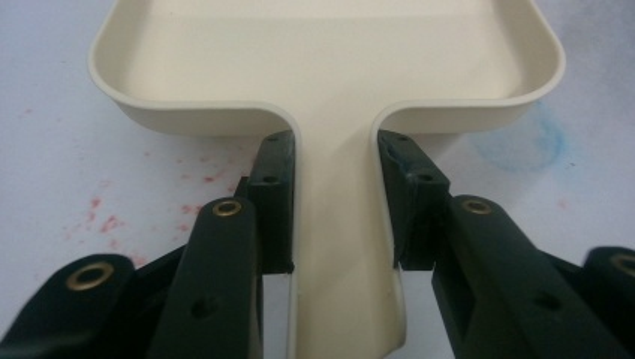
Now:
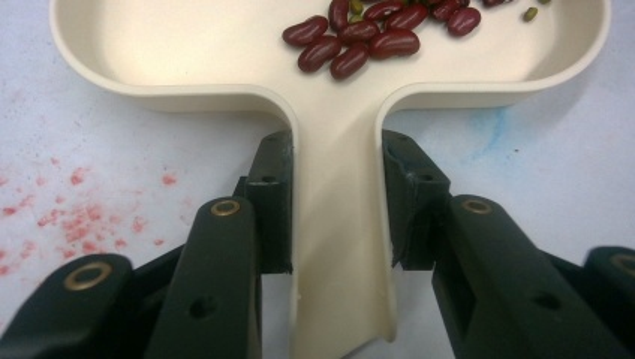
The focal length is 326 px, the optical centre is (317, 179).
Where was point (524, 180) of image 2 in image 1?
[580, 186]
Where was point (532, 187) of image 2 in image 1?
[586, 192]
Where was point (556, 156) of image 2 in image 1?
[603, 171]
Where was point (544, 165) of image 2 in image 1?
[594, 177]
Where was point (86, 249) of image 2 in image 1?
hidden
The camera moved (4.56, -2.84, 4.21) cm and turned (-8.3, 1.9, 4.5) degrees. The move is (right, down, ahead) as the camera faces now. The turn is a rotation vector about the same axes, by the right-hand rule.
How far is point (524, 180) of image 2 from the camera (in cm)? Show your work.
Match in image 1: (580, 186)
Lens distortion: small
Corrected for the turn = (580, 186) rotated by (8.3, -1.9, -4.5) degrees = (563, 119)
Disparity in y = 119 - 180 = -61 px
Pixels from centre = 119 - 179 = -60 px
Depth = (focal length · move down - pixels from centre · move ahead) / disparity = (326 · (-2.84) - (-60) · 4.21) / (-61) = (-925.84 - (-252.6)) / (-61) = -673.24 / (-61) = 11.0 cm
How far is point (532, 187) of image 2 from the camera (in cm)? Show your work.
Match in image 1: (586, 192)
Lens distortion: small
Corrected for the turn = (586, 192) rotated by (8.3, -1.9, -4.5) degrees = (569, 125)
Disparity in y = 125 - 187 = -62 px
Pixels from centre = 125 - 179 = -54 px
Depth = (focal length · move down - pixels from centre · move ahead) / disparity = (326 · (-2.84) - (-54) · 4.21) / (-62) = (-925.84 - (-227.34)) / (-62) = -698.5 / (-62) = 11.3 cm
